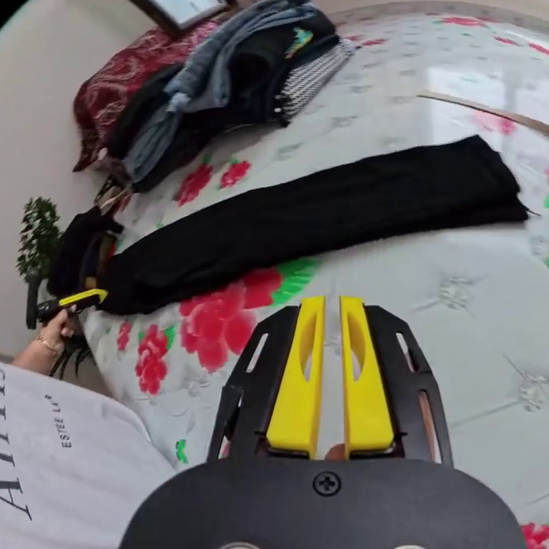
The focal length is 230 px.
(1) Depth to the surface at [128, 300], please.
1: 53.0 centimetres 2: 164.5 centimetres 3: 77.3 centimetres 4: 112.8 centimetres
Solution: 1: 53.0 centimetres
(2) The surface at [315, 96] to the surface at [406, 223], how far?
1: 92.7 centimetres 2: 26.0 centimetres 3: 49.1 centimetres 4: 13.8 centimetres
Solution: 3: 49.1 centimetres
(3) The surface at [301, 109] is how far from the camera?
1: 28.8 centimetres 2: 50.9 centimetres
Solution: 2: 50.9 centimetres
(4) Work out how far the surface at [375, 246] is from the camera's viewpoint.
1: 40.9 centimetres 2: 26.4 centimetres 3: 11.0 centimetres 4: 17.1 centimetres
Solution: 2: 26.4 centimetres
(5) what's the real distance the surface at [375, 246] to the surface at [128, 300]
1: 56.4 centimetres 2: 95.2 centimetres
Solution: 1: 56.4 centimetres
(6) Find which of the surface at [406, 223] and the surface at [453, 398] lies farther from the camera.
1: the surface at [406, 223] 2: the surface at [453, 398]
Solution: 1: the surface at [406, 223]
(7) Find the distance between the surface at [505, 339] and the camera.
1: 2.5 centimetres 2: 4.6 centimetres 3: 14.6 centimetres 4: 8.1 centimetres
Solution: 3: 14.6 centimetres
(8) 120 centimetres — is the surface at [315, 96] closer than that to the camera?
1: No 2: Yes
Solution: 2: Yes
